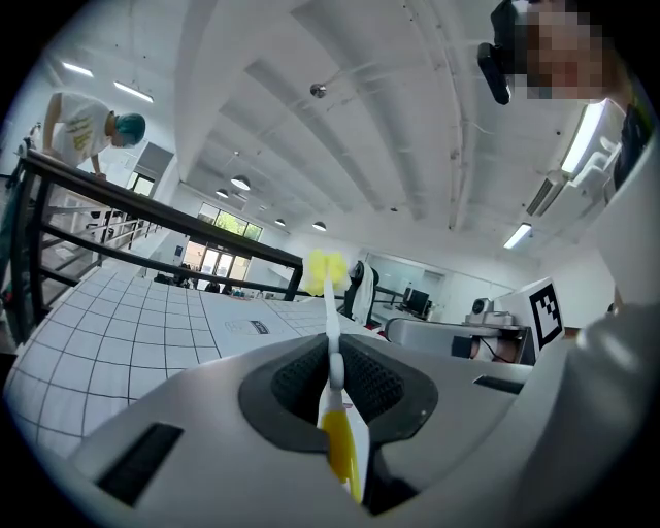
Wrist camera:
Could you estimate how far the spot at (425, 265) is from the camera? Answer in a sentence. The spot at (425, 265) sits about 13.7 feet away.
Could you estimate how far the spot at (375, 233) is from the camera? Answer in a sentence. The spot at (375, 233) sits about 16.6 feet away.
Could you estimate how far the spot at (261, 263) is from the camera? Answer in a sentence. The spot at (261, 263) sits about 19.7 feet away.
